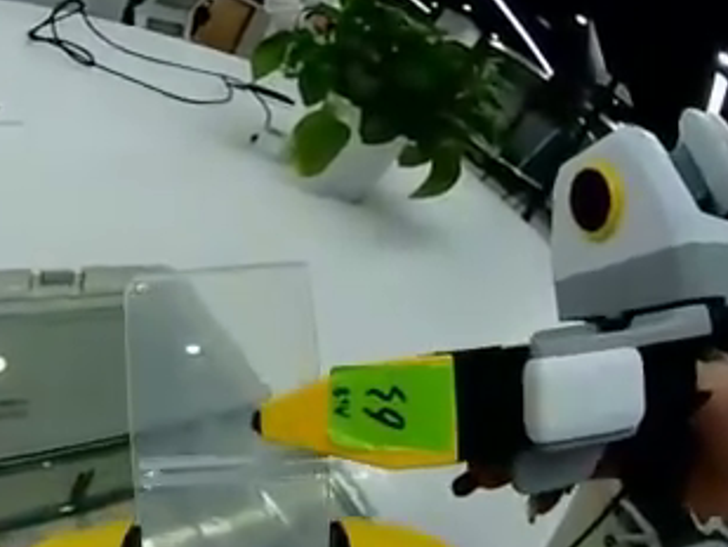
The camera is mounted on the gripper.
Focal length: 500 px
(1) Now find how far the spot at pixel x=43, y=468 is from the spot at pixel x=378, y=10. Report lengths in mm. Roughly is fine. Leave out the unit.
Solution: 648
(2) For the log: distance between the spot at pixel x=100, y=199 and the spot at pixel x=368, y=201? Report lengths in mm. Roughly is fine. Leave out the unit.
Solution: 466
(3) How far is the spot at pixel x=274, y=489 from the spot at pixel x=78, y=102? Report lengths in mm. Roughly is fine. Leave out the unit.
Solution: 536
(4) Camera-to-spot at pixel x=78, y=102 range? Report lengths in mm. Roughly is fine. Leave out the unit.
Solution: 482
